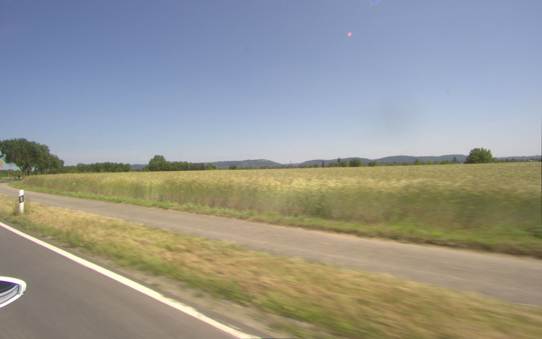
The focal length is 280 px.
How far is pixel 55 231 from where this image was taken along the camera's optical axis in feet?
23.4

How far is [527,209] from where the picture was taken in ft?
23.0

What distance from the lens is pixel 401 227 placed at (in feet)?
22.9

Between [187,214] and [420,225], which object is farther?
[187,214]

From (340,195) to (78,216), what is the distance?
917 centimetres

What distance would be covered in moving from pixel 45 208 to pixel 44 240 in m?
6.97

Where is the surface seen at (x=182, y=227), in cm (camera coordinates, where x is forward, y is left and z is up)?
(800, 256, -147)

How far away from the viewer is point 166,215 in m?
10.5

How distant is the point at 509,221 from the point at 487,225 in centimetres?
50

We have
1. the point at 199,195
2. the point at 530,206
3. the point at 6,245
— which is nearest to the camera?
the point at 6,245

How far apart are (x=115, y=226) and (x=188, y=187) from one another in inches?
280

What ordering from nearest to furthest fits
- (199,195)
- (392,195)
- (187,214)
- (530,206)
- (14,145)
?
(530,206) → (392,195) → (187,214) → (199,195) → (14,145)

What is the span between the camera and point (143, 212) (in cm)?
1118

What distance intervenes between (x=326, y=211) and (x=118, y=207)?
9567 mm

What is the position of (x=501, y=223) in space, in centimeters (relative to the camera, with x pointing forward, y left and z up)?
(697, -578, -118)

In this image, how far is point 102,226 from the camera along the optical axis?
7.67 m

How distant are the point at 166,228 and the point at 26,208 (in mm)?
7200

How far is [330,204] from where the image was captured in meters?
9.71

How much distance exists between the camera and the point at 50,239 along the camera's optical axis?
21.2ft

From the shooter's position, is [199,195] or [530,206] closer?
[530,206]

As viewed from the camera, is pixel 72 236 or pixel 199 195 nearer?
pixel 72 236

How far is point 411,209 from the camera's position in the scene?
8.20m

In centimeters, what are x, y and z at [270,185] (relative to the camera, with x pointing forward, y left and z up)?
(1192, 3, -44)
